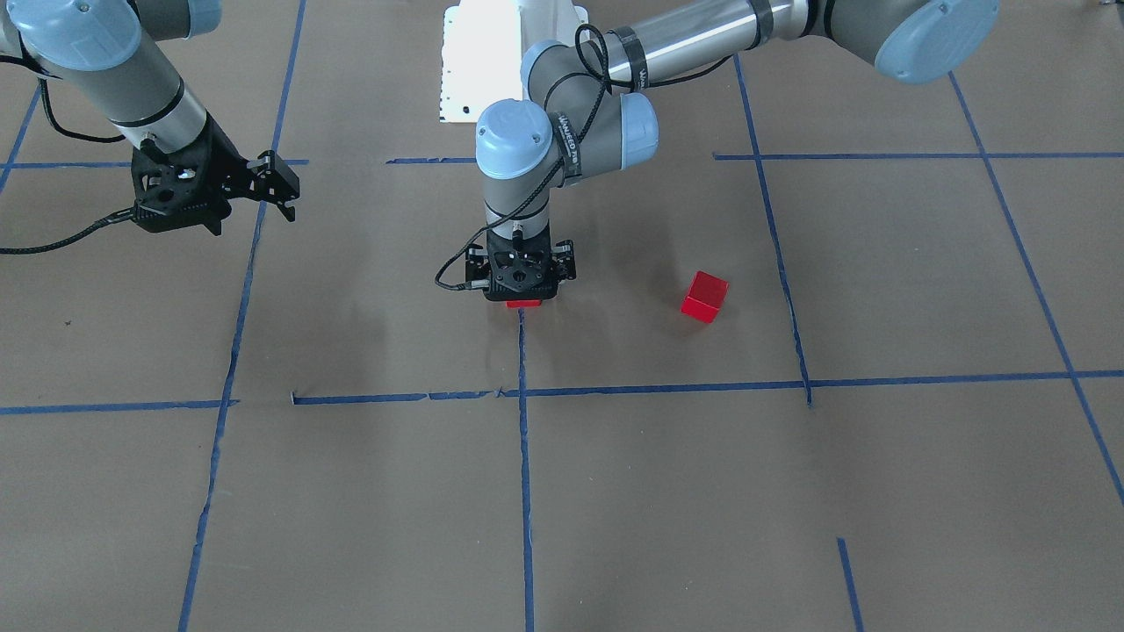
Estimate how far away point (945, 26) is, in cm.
63.9
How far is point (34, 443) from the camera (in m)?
0.781
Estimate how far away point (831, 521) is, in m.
0.781
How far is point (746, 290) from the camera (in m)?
0.919
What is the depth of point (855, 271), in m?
0.936
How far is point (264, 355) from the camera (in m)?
0.844
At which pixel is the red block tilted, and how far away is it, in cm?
(703, 301), 84.9 cm
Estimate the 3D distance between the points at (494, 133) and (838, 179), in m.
0.676
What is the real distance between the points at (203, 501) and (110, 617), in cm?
15.1
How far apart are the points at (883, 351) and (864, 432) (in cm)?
13.0
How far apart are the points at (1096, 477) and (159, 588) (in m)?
1.210
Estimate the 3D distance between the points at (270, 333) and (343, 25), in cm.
60.8
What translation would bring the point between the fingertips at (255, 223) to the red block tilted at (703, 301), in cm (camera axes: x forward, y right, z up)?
9.5, 57.9, -9.4
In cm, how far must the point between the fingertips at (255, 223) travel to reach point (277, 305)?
16.1
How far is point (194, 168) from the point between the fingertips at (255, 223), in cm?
17.0
